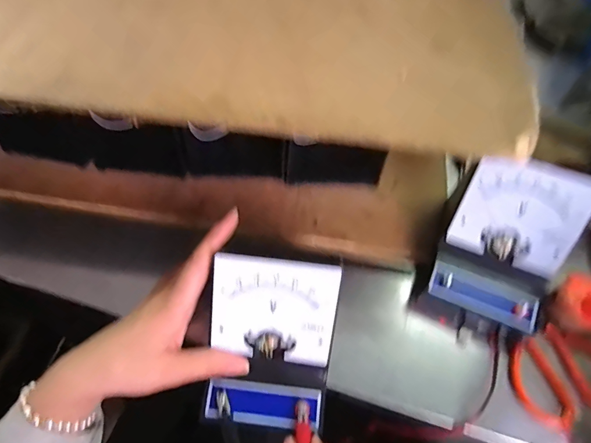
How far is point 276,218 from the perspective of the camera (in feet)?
1.281

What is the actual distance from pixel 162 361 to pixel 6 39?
0.925 feet

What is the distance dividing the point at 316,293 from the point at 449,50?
0.723ft

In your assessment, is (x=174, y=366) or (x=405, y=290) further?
(x=405, y=290)

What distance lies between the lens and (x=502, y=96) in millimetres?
294

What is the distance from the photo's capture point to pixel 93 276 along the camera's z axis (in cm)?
49.2

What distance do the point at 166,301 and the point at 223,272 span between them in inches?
1.94

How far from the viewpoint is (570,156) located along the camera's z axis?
46.6cm

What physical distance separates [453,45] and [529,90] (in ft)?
0.226

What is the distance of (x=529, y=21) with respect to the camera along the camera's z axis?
641 mm

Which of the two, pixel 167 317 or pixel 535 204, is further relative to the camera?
pixel 535 204

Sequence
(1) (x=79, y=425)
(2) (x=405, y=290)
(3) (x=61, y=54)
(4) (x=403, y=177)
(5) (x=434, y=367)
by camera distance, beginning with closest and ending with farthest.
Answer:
(1) (x=79, y=425), (3) (x=61, y=54), (5) (x=434, y=367), (2) (x=405, y=290), (4) (x=403, y=177)

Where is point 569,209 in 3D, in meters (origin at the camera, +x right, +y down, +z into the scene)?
(0.219, -0.008, 0.325)

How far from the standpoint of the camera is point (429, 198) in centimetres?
42.2

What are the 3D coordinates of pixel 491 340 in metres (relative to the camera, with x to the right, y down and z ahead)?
(0.171, 0.106, 0.341)

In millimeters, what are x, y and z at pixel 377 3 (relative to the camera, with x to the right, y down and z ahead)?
(70, -190, 358)

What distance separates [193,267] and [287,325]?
0.084 meters

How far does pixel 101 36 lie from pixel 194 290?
0.719ft

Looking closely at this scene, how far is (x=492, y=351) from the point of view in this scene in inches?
13.15

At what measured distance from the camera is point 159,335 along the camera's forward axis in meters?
0.268

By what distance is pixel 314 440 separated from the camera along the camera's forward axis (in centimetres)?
27.2

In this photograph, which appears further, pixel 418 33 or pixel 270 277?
pixel 418 33

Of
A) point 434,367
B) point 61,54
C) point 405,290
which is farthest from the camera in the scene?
point 405,290
